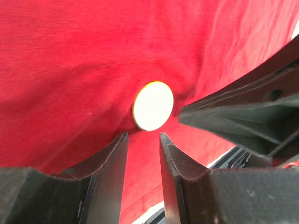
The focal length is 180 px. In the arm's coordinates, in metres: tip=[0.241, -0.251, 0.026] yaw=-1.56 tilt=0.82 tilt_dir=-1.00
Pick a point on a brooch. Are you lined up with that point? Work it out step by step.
Brooch: at (153, 106)
Where the gripper would land, going straight down: (133, 131)
Error right in the picture: about 0.020 m
Error up in the picture: about 0.019 m
Picture right, in the arm's axes = (cos(yaw), sin(yaw)) = (cos(-1.56), sin(-1.56)) = (0.011, -1.000)
Picture up, in the arm's axes = (-sin(yaw), cos(yaw)) = (1.000, 0.011)
Move = error right * picture right + error up * picture up = 0.020 * (0.011, -1.000) + 0.019 * (1.000, 0.011) = (0.019, -0.020) m
Target = tip + move = (0.241, -0.251) + (0.019, -0.020) = (0.260, -0.271) m
Distance to move = sqrt(0.019^2 + (-0.020)^2) = 0.028 m
Lined up (within 0.02 m)? 0.028 >= 0.02, so no
